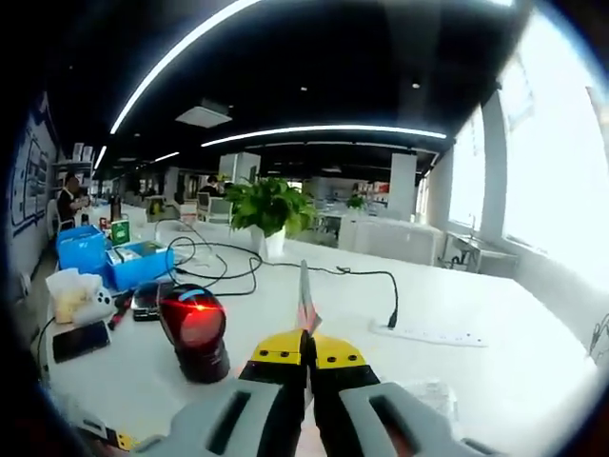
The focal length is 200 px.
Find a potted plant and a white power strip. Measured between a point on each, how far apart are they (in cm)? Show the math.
Potted plant: pixel (266, 211), depth: about 69.7 cm
White power strip: pixel (428, 333), depth: about 35.1 cm
Offset across the image: about 51.3 cm
Depth offset = 69.7 - 35.1 = 34.6 cm
Distance = sqrt(offset across the image^2 + depth offset^2) = sqrt(51.3^2 + 34.6^2) = 61.9 cm
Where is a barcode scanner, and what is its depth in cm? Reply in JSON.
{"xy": [195, 335], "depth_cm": 18.9}
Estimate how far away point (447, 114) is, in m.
2.41
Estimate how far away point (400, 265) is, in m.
0.82
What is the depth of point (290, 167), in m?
4.97
